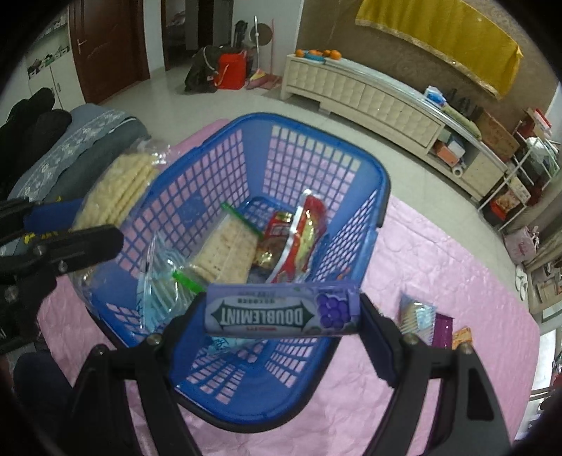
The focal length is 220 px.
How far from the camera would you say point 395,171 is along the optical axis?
1108 millimetres

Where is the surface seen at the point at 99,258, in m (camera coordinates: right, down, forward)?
(-0.087, 0.009, 0.074)

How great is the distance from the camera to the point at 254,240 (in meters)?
0.26

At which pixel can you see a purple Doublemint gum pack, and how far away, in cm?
[281, 310], 9.8 cm

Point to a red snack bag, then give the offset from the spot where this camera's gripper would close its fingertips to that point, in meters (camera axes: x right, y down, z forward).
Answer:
(302, 235), offset (0.021, -0.040, 0.095)

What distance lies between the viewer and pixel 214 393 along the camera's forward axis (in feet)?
0.33

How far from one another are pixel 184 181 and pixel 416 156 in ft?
5.20

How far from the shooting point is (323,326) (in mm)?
95

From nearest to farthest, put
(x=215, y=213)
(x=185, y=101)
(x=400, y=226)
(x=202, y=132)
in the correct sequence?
(x=215, y=213), (x=400, y=226), (x=202, y=132), (x=185, y=101)

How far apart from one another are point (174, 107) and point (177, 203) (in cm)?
159.4

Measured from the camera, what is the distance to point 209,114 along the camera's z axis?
119.6cm

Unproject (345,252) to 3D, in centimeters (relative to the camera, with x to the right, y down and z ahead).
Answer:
(5.5, 1.2, 17.9)

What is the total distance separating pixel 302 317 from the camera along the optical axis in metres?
0.10

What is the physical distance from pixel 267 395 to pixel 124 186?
0.472 feet

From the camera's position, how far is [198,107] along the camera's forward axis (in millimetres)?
1242

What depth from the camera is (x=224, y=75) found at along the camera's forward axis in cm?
129.6

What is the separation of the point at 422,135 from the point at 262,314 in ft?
4.97

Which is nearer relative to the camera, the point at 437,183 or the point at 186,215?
the point at 186,215

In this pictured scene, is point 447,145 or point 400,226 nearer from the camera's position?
point 400,226
